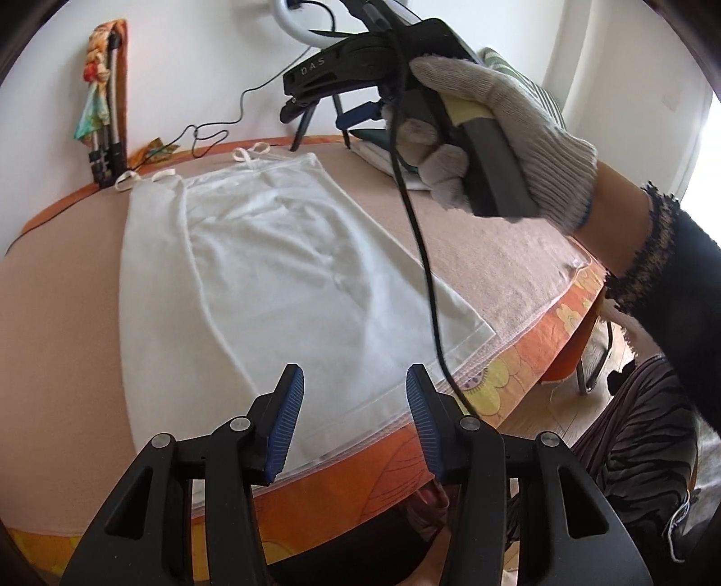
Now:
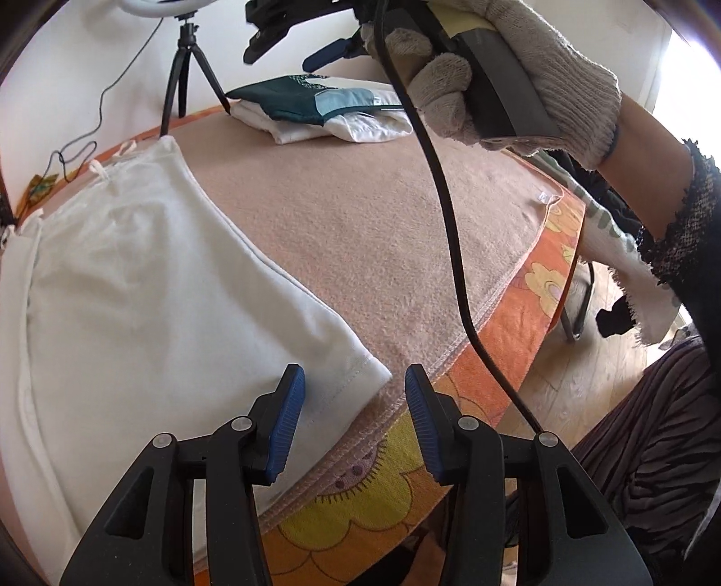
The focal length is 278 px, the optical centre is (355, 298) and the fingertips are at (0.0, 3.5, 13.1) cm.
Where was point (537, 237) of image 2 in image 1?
[566, 289]
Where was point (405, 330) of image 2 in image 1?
[494, 318]
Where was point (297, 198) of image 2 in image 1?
[427, 233]
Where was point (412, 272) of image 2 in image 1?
[496, 292]
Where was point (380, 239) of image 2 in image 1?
[478, 270]
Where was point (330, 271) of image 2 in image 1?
[455, 280]
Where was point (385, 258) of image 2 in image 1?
[482, 281]
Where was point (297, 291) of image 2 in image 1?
[446, 286]
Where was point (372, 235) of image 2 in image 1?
[474, 267]
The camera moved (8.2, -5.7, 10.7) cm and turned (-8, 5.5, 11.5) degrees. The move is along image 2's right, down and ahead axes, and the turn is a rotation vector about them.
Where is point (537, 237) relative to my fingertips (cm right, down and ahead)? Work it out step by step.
Same point in image 1: (566, 289)
Lens distortion: too large to triangulate
Depth: about 23.3 cm
Right of the camera: about 18.5 cm
Down from the camera: about -6.2 cm
From the fingertips = (right, down, depth) - fingertips = (18.5, -6.2, 23.3) - (0.0, 3.5, 13.1) = (18.5, -9.7, 10.2) cm
Would the fingertips close on that exact spot? no
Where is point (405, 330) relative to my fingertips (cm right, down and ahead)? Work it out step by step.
Same point in image 1: (494, 318)
Lens distortion: small
Corrected for the turn = (494, 318) rotated by (8, -5.5, -11.5) degrees = (460, 255)
Shift in y = 255 - 330 = -75 px
Pixels from centre = 255 - 298 = -43 px
Depth = (focal length * move down - pixels from centre * move ahead) / shift = (278 * (-5.7) - (-43) * 10.7) / (-75) = (-1584.6 - (-460.1)) / (-75) = -1124.5 / (-75) = 15.0 cm
Right of the camera = (x - centre x) * depth / focal length = (405 - 355) * 15.0 / 278 = 2.7 cm
Down from the camera = (y - centre y) * depth / focal length = (330 - 298) * 15.0 / 278 = 1.7 cm
From the fingertips = (right, down, depth) - fingertips = (2.7, 1.7, 15.0) - (0.0, 3.5, 13.1) = (2.7, -1.8, 1.9) cm
Would the fingertips close on that exact spot? no
